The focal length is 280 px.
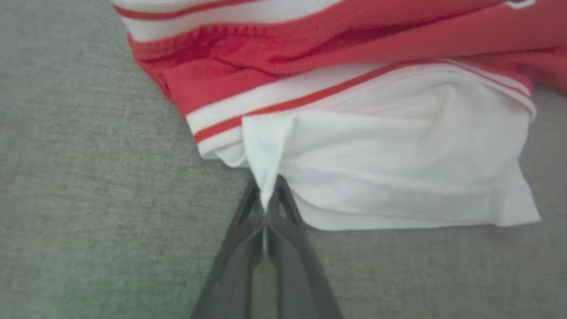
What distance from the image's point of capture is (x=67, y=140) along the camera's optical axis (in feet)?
0.318

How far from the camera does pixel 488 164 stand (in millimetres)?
118

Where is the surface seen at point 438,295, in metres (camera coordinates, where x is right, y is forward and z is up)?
(0.058, 0.104, -0.051)

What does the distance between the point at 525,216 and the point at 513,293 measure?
33 millimetres

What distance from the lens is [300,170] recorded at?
105mm

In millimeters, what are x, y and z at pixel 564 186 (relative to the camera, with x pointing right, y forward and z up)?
(138, 139, -13)

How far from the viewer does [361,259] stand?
0.102 metres

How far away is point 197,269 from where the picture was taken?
90 mm

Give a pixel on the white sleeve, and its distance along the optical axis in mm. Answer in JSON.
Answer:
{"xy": [399, 169], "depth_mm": 110}

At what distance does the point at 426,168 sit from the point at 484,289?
53mm

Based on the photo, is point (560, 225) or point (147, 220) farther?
point (560, 225)

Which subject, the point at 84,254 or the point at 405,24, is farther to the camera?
the point at 405,24

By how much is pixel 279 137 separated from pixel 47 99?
93mm

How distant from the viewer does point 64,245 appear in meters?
0.084

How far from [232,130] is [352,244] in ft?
0.204

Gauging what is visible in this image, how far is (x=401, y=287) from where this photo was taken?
102 mm

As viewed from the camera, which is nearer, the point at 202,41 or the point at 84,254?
the point at 84,254

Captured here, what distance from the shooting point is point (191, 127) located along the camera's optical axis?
0.331 feet
